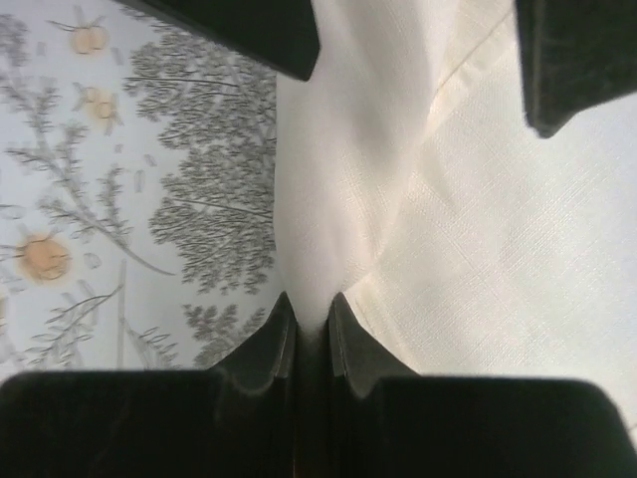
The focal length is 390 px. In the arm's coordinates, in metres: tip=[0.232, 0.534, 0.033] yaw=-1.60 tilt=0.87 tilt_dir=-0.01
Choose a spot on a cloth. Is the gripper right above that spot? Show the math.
Cloth: at (476, 238)
Spot straight below the gripper: (316, 289)
Error right in the picture ~ 0.065 m
Error up in the picture ~ 0.021 m
Picture right, in the arm's axes = (cos(yaw), sin(yaw)) = (cos(-1.60), sin(-1.60)) = (-0.029, -1.000)
Picture up, in the arm's axes = (-sin(yaw), cos(yaw)) = (1.000, -0.029)
Move = error right * picture right + error up * picture up = 0.065 * (-0.029, -1.000) + 0.021 * (1.000, -0.029) = (0.019, -0.066) m
Goal = tip + move = (0.232, 0.534) + (0.019, -0.066) = (0.251, 0.468) m
Distance to move = sqrt(0.019**2 + (-0.066)**2) = 0.069 m
Lined up (within 0.02 m)? 0.069 >= 0.02, so no
